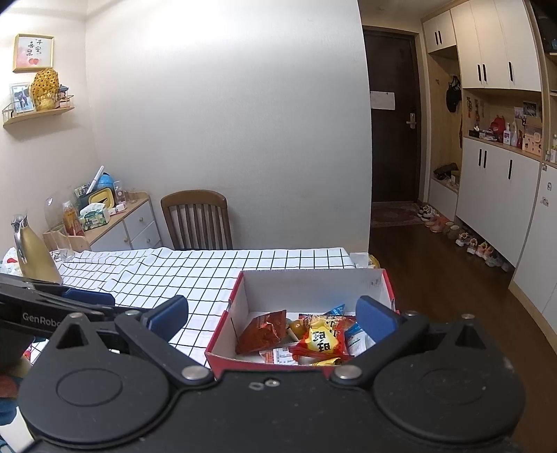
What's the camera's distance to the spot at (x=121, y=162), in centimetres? ~129.8 centimetres
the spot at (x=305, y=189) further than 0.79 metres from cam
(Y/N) Y
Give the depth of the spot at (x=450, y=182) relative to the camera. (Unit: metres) ~2.143 metres
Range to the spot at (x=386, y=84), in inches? ~88.6 inches
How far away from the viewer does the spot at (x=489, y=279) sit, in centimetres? ~144.1 centimetres
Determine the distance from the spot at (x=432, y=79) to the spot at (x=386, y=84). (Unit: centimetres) ~54.5 centimetres
